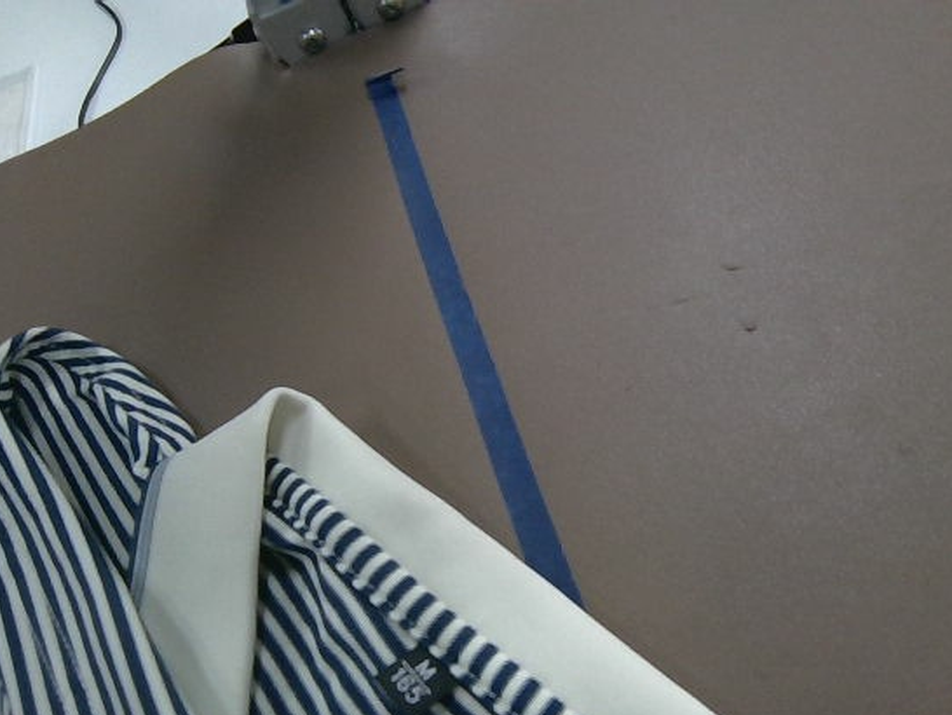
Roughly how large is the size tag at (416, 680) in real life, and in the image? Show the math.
Real size ≈ 1.4 cm
Edges: (391, 702), (440, 662)
Apparent size = sqrt((440 - 391)^2 + (702 - 662)^2) = 63 px
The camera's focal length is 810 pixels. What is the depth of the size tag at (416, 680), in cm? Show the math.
Depth = focal length * real size / apparent size = 810 * 1.4 / 63 = 18.0 cm
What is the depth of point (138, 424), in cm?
24.2
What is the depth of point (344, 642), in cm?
19.5
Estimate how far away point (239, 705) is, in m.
0.195
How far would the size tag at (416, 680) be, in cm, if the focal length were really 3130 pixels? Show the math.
Depth = focal length * real size / apparent size = 3130 * 1.4 / 63 = 69.6 cm
